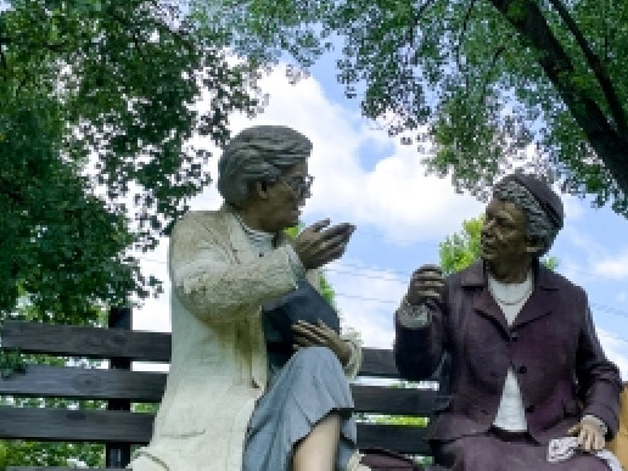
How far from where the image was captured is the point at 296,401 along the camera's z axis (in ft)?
13.4

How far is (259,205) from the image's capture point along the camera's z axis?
182 inches

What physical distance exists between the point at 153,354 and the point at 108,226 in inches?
239

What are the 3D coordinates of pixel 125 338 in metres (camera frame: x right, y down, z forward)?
(-0.66, 0.36, 5.05)

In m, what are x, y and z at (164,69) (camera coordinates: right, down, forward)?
(-1.17, -1.30, 11.31)

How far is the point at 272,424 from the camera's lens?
415 cm

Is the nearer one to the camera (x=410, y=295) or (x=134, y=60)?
(x=410, y=295)

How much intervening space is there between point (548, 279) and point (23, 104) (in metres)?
6.41

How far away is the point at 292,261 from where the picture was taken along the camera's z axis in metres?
4.14

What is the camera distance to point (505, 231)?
491cm

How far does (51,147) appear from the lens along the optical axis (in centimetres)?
1069

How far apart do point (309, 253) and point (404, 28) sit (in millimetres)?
10126

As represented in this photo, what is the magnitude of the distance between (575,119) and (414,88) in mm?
2017

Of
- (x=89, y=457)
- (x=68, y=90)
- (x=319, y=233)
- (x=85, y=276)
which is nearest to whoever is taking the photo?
(x=319, y=233)

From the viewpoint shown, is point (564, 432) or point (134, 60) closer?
point (564, 432)

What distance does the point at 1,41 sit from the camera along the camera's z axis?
37.2 feet

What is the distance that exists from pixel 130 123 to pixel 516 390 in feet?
22.9

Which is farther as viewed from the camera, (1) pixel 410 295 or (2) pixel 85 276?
(2) pixel 85 276

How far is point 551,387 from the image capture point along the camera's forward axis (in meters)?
4.90

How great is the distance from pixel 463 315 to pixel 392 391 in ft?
2.31

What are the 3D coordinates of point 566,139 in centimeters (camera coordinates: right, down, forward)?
(240, -91, 1350)

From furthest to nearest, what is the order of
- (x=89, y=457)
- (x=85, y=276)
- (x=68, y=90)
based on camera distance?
(x=89, y=457)
(x=68, y=90)
(x=85, y=276)

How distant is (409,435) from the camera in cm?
549
